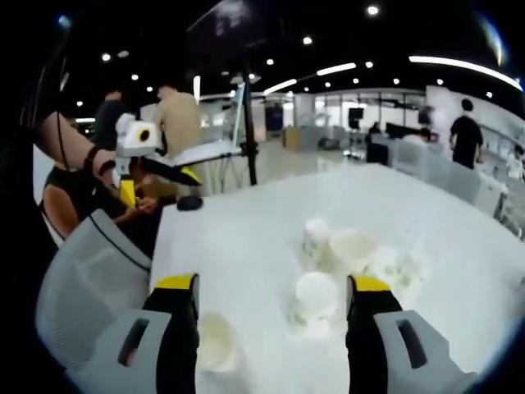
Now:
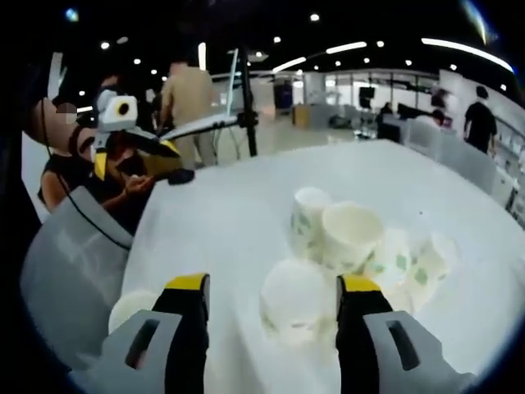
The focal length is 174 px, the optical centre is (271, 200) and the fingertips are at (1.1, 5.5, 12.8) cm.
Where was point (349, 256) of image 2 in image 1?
[352, 271]
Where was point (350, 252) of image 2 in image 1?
[353, 268]
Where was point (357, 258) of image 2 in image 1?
[358, 273]
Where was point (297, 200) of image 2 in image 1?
[307, 229]
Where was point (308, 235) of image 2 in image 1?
[317, 256]
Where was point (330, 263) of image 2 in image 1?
[336, 277]
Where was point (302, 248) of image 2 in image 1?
[311, 267]
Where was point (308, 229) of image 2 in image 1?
[317, 251]
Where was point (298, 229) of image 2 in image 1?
[309, 252]
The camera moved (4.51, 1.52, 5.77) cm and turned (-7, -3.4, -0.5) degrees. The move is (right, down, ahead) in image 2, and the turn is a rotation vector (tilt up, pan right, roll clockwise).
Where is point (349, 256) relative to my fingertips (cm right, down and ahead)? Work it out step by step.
In image 1: (352, 271)
Lens distortion: too large to triangulate
Estimated depth ≈ 16.0 cm
Right of the camera ≈ 8.0 cm
Down from the camera ≈ 5.8 cm
From the fingertips = (right, down, depth) − fingertips = (8.0, 5.8, 16.0) − (1.1, 5.5, 12.8) = (6.9, 0.3, 3.2) cm
Would the fingertips close on that exact spot? no
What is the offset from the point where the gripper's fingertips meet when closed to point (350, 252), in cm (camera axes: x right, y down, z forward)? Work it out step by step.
In image 1: (353, 268)
Lens distortion: too large to triangulate
Estimated depth ≈ 15.7 cm
Right of the camera ≈ 8.0 cm
Down from the camera ≈ 5.2 cm
From the fingertips = (right, down, depth) − fingertips = (8.0, 5.2, 15.7) − (1.1, 5.5, 12.8) = (6.9, -0.3, 2.9) cm
Would the fingertips close on that exact spot? no
